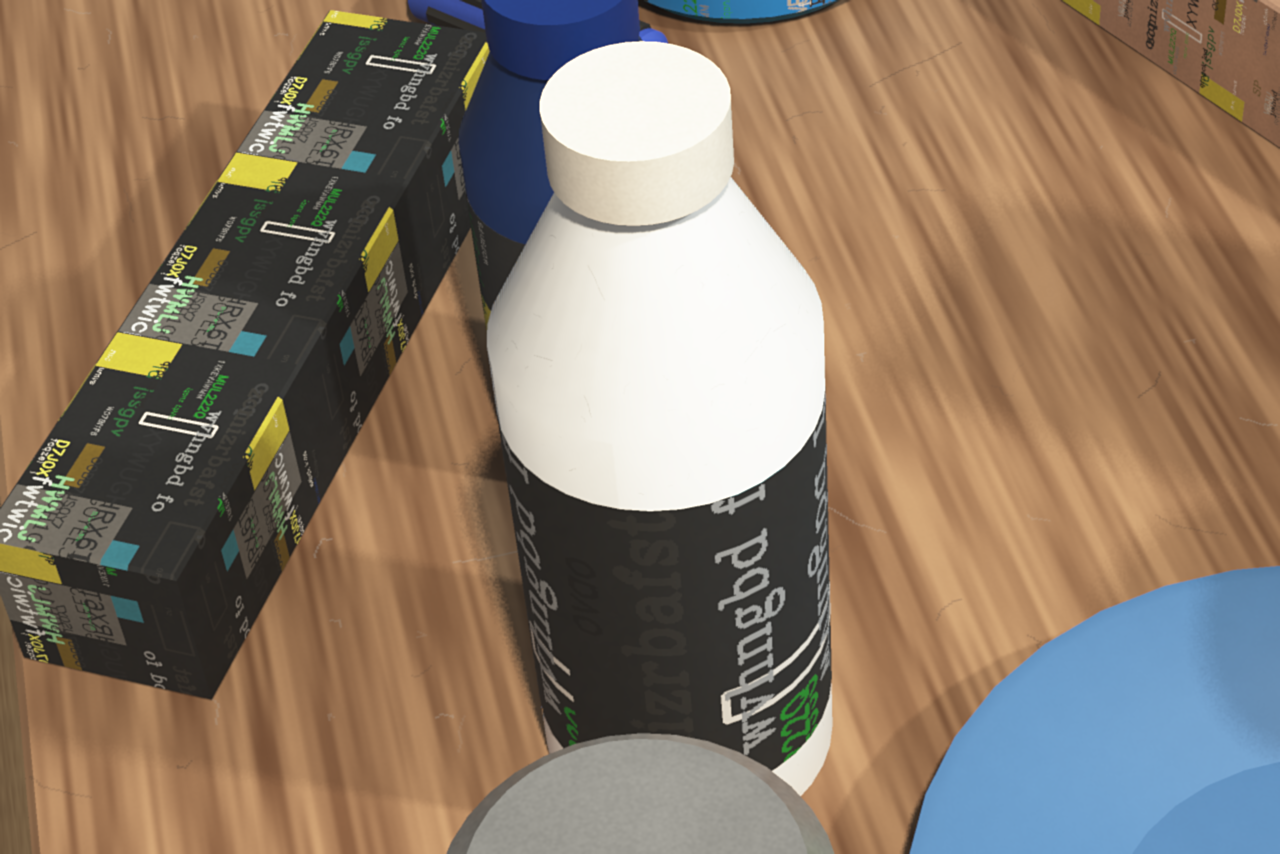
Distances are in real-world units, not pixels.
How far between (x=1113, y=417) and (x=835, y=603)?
8.1 cm

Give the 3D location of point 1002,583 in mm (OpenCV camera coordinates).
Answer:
(76, 33, 535)

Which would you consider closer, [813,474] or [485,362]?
[813,474]

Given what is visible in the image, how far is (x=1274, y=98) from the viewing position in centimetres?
61.9

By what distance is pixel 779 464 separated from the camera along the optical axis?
432 millimetres

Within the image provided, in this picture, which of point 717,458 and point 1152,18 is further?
point 1152,18

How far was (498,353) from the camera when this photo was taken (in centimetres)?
43.0

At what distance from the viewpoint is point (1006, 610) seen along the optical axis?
1.739 ft

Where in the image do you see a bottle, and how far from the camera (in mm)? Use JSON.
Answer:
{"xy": [665, 427], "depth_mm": 416}

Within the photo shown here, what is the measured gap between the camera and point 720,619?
0.45 meters

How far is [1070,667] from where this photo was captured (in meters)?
0.50

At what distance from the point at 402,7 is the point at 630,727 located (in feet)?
0.93

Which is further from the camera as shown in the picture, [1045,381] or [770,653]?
[1045,381]

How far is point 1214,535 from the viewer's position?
0.54 meters

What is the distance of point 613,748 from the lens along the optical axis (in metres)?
0.34

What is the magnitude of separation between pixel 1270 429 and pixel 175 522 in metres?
0.24

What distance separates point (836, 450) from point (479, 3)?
17.1cm

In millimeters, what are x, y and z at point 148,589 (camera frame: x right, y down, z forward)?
(-97, 32, 505)
